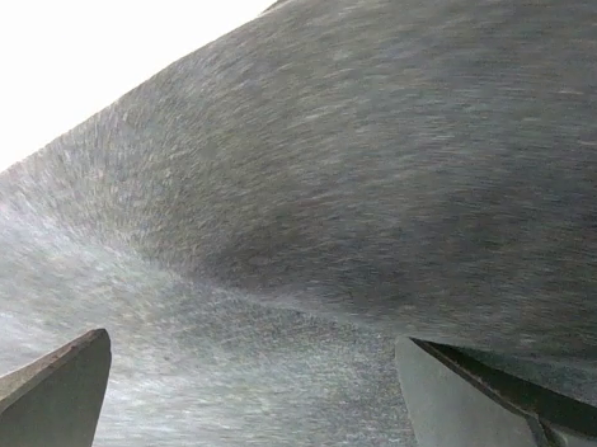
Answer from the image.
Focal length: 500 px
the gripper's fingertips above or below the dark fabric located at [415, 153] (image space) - below
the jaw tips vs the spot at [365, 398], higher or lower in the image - higher
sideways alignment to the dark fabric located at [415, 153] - 3.3 cm to the right
